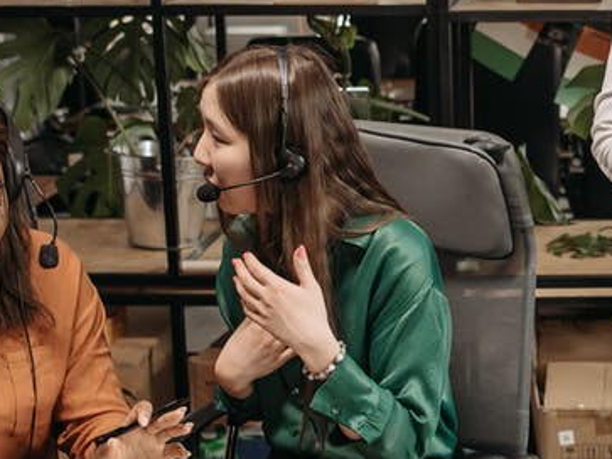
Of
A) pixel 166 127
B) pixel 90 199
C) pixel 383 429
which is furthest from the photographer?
pixel 90 199

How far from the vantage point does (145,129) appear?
3754 millimetres

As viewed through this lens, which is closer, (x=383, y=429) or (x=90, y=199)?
(x=383, y=429)

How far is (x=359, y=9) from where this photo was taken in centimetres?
298

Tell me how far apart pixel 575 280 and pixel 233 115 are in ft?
4.23

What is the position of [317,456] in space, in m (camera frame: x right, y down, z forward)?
(0.02, 0.31, 2.04)

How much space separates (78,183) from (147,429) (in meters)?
1.95

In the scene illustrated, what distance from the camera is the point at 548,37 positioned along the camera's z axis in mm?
4922

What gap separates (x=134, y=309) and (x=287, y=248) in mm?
1598

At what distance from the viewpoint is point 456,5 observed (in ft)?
9.87

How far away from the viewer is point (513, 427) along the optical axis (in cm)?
206

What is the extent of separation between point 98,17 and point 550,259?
1102mm

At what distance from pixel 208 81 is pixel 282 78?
126mm

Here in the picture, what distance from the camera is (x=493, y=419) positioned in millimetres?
2063

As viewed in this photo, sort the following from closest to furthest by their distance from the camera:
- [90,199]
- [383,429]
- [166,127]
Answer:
1. [383,429]
2. [166,127]
3. [90,199]

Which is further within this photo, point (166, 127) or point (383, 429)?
point (166, 127)

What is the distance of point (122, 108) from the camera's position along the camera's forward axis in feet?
12.9

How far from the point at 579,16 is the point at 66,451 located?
145 cm

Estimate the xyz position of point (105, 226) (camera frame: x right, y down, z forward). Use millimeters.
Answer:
(-462, -7, 3552)

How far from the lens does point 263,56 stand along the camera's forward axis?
6.49 ft

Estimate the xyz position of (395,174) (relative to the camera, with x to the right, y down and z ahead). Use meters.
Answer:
(0.13, -0.08, 2.09)

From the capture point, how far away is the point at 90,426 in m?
2.01

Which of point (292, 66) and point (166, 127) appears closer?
point (292, 66)
